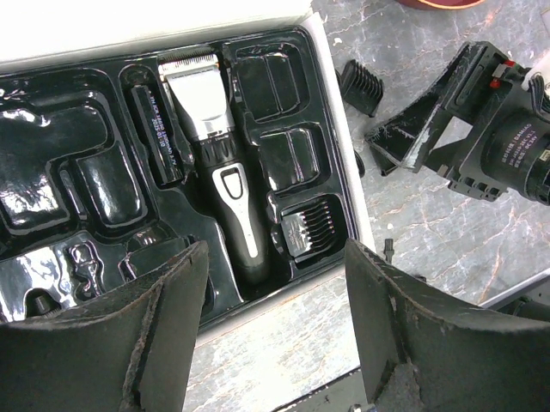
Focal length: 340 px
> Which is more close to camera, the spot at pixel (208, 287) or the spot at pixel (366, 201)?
The spot at pixel (208, 287)
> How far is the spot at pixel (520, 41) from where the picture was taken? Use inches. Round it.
17 inches
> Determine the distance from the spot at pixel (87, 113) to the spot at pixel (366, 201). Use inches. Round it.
11 inches
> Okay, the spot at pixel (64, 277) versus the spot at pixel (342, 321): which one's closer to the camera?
The spot at pixel (64, 277)
